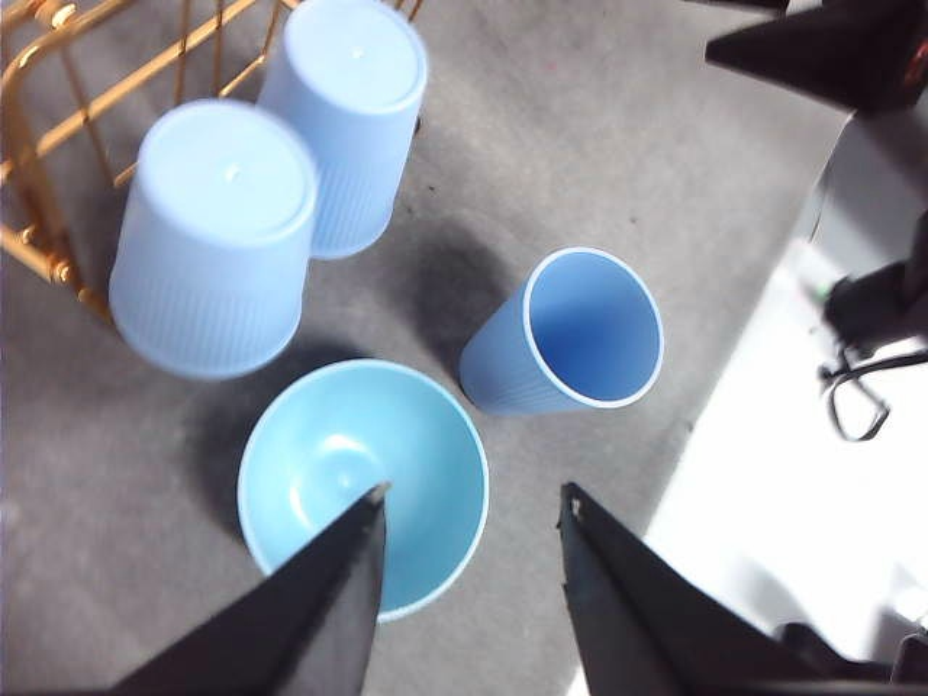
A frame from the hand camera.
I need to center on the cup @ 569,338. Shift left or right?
right
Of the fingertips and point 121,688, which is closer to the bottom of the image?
point 121,688
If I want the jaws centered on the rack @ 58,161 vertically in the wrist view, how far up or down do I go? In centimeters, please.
up by 4.2
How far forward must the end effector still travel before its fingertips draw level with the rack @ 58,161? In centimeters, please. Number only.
25.5
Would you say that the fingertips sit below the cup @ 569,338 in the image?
yes
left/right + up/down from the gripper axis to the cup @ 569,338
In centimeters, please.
right by 5.5, down by 6.1
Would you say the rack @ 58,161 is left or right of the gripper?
left
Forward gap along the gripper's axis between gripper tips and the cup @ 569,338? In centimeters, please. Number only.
26.6
